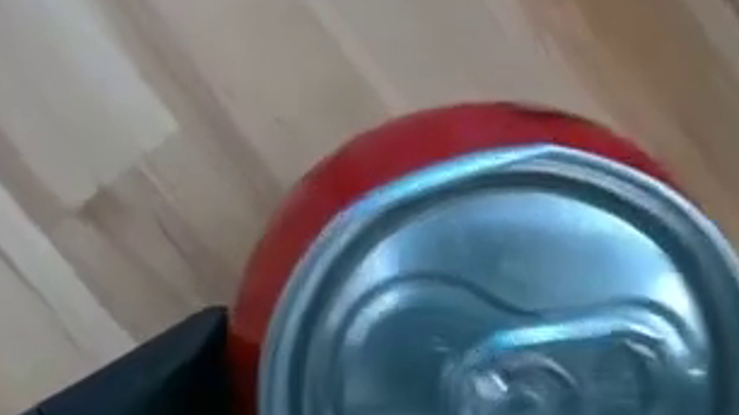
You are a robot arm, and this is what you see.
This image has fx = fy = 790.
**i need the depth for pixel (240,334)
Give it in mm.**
95 millimetres.

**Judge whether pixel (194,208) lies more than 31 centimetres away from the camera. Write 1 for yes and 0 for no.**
0

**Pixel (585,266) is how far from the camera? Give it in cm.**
Maybe 8.4 centimetres.

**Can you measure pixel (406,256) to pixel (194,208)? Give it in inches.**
Straight line: 5.1 inches.

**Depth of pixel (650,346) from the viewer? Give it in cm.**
Around 8.4 centimetres.

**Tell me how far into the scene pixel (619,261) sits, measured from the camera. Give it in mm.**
The depth is 84 millimetres.

